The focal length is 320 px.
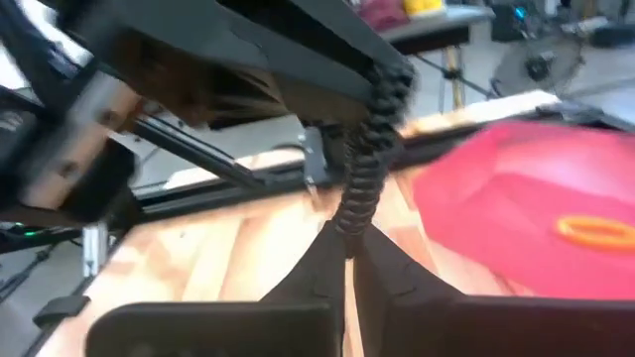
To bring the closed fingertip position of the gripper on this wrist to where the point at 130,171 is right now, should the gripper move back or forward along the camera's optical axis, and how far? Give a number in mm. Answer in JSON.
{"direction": "forward", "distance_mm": 21}

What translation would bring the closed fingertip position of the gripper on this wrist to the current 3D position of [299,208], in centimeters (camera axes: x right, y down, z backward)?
(-3.3, 2.1, -35.1)

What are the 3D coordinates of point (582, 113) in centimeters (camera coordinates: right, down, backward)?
(39.4, -9.9, -46.8)

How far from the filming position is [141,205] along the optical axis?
1.773 ft

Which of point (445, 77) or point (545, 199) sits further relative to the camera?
point (445, 77)

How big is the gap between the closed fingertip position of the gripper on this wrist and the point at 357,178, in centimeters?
2.7

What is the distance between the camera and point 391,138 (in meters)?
0.088

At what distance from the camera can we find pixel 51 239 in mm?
547

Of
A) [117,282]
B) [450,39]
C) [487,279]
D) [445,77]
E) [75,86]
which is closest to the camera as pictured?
[75,86]

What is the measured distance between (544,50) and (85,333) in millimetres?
2992

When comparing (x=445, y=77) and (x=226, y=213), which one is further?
(x=445, y=77)

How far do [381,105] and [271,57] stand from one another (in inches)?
1.30

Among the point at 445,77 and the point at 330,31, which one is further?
the point at 445,77

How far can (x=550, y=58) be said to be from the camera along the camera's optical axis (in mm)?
2272

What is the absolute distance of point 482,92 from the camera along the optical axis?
2.956 meters

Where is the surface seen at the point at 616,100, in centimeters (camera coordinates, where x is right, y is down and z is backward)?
(219.8, -58.3, -232.8)

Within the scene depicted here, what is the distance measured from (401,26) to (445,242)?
633 mm

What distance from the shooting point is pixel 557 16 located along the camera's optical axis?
12.246ft

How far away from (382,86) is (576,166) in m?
0.399

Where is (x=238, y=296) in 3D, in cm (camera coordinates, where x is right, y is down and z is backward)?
(-8.1, 12.3, -34.3)

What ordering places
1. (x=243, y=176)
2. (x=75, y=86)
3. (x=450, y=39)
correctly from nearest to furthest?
(x=75, y=86) → (x=243, y=176) → (x=450, y=39)

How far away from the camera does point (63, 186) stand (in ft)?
0.366

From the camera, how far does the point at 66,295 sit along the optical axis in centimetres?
40.9

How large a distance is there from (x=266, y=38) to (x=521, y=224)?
35.1 centimetres

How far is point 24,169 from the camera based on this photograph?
3.98 inches

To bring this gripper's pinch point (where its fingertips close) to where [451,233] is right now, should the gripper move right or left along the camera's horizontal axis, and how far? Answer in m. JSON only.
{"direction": "right", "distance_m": 0.124}

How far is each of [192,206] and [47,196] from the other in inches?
16.76
